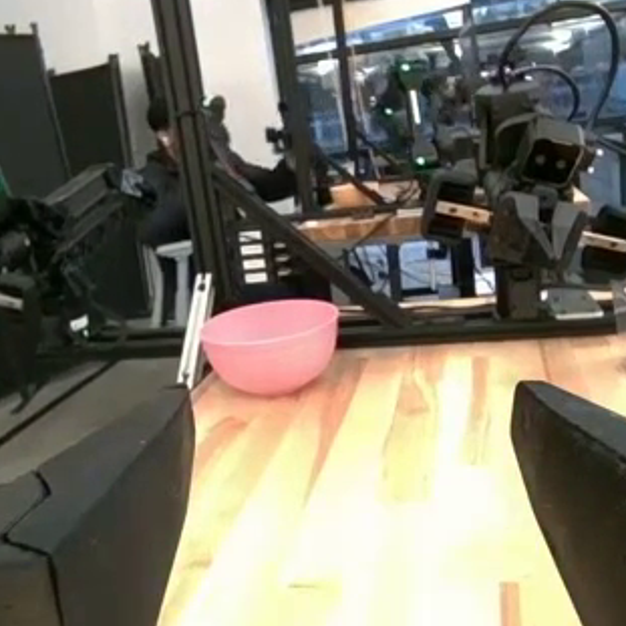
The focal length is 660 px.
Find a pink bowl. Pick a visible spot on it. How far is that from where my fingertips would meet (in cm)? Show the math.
Where the fingertips would meet: pixel (370, 419), depth ≈ 10.9 cm
Pink bowl: pixel (280, 345), depth ≈ 62.9 cm
Forward = object depth - fingertip depth = 62.9 - 10.9 = 52.0 cm
Right of the fingertips ≈ -3.5 cm
Down from the fingertips ≈ 1.7 cm
Distance = √(forward² + right² + down²) = √(52.0² + (-3.5)² + 1.7²) = 52.1 cm
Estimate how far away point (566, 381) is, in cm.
61.3
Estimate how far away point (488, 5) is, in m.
4.718
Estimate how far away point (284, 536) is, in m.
0.435
